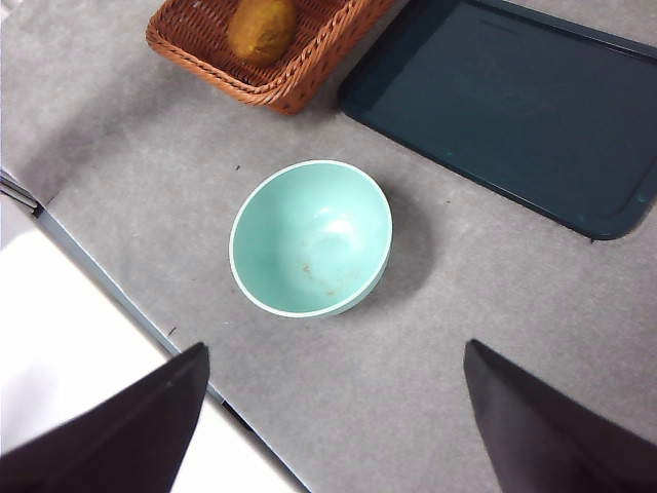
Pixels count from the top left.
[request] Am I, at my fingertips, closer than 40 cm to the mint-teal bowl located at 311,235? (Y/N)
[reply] Y
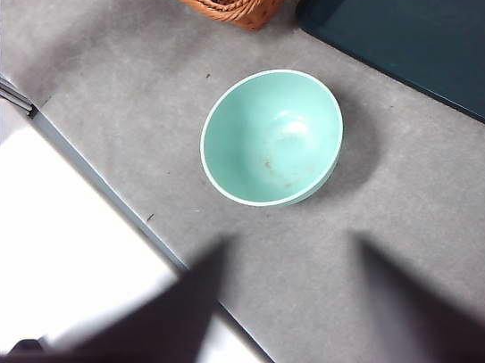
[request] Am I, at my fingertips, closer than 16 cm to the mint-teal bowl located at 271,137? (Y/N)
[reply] N
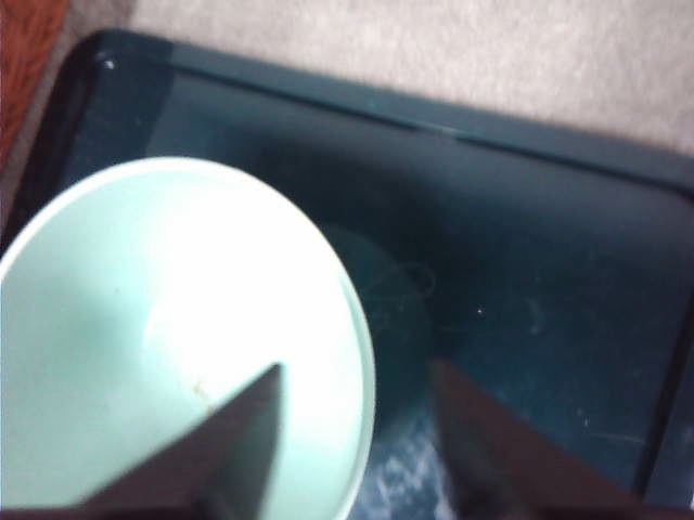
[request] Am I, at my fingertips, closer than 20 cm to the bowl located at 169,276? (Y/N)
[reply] Y
